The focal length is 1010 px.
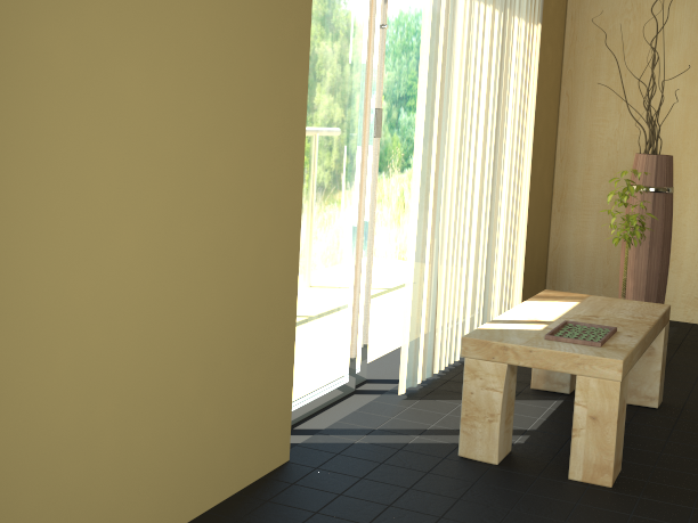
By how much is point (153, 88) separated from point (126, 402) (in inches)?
29.2

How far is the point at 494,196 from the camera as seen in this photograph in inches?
189

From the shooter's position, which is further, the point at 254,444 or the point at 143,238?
the point at 254,444

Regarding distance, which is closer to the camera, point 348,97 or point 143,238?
point 143,238

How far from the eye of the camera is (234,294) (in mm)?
2795

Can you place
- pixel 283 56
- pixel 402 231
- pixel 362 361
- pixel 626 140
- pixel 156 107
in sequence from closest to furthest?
1. pixel 156 107
2. pixel 283 56
3. pixel 362 361
4. pixel 626 140
5. pixel 402 231

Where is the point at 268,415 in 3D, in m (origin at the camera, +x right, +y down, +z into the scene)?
(-0.24, 0.46, 3.06)

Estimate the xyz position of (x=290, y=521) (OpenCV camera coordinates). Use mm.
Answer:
(-158, 698, 2757)

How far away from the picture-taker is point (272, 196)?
2.92 m

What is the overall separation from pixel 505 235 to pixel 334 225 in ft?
5.25

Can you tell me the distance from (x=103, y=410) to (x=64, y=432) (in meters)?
0.13

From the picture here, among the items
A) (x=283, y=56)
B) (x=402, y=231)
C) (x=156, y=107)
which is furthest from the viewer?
(x=402, y=231)

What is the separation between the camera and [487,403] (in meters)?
3.27

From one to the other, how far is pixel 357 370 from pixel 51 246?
2209mm

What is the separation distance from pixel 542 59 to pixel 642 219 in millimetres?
1136

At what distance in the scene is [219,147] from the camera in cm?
264

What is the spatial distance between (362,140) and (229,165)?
123 cm

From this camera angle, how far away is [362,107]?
3834mm

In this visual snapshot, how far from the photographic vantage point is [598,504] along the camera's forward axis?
2.99 metres

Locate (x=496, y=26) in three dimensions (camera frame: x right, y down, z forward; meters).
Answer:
(0.67, -1.07, 4.55)

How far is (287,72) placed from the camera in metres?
2.93

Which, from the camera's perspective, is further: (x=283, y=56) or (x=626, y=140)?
(x=626, y=140)

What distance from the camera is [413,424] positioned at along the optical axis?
366cm
